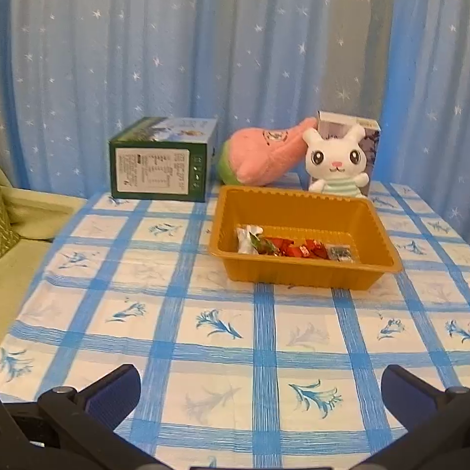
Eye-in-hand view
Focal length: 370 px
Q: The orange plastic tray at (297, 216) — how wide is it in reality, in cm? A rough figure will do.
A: About 27 centimetres.
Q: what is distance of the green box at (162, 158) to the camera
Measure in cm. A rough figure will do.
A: Around 69 centimetres.
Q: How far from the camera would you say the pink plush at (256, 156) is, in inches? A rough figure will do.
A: Close to 30 inches.
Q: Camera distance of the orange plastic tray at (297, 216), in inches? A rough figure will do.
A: 26 inches or so.
